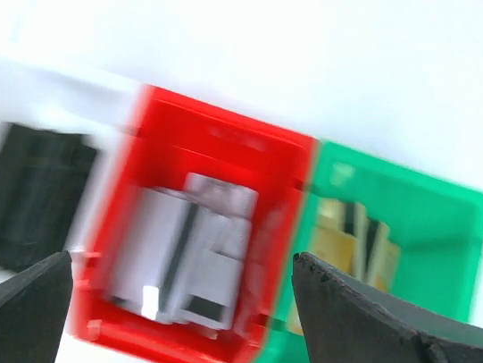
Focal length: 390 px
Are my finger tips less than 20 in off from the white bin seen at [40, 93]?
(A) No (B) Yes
(B)
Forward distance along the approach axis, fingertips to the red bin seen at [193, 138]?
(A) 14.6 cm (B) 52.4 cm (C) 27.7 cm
(A)
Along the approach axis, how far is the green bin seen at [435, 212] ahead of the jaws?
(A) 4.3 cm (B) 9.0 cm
(B)
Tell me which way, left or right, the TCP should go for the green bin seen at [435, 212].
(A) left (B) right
(B)
